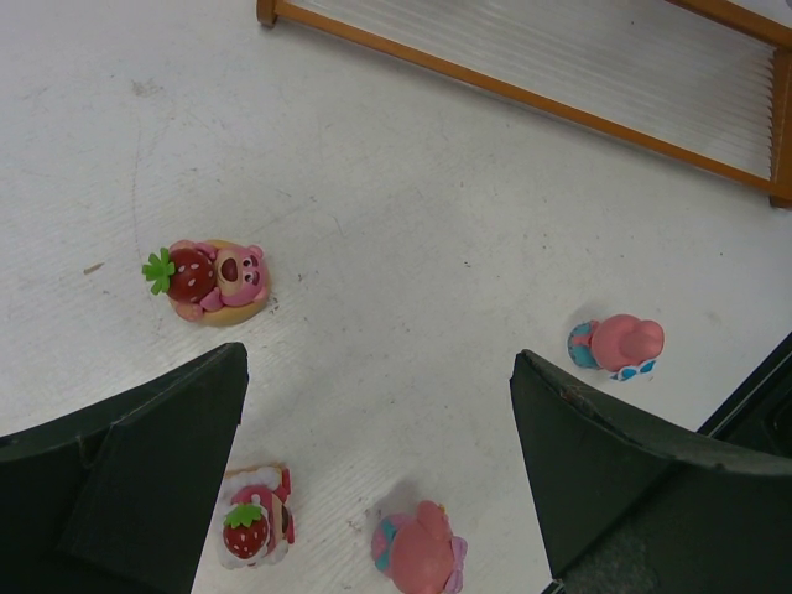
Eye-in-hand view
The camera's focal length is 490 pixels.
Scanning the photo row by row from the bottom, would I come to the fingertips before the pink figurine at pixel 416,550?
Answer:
No.
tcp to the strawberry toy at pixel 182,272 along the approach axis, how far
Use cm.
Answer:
I'd say 9.5 cm.
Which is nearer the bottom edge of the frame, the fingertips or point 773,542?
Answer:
Point 773,542 is closer to the bottom edge than the fingertips.
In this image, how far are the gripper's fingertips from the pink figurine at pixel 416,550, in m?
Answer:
The pink figurine at pixel 416,550 is 0.169 m away.
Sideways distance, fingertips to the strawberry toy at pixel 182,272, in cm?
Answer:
11.1 cm left or so.
